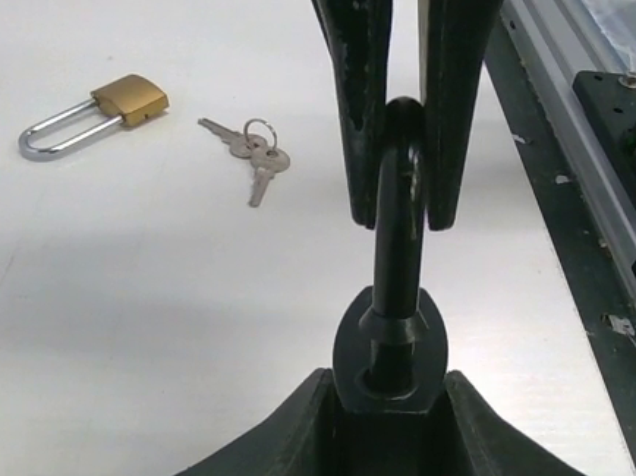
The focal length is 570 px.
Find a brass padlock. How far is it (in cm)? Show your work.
Location: (131, 100)
Edge pixels: (21, 149), (159, 88)
Size in pixels = √((159 - 21)² + (149 - 88)²) = 151 px
Real size ≈ 7.3 cm
Depth = focal length · real size / size in pixels = 570 · 7.3 / 151 = 27.6 cm
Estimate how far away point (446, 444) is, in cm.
9.9
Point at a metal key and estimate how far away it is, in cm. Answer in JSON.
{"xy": [268, 161], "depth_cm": 29.0}
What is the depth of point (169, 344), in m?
0.214
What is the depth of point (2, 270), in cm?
22.6
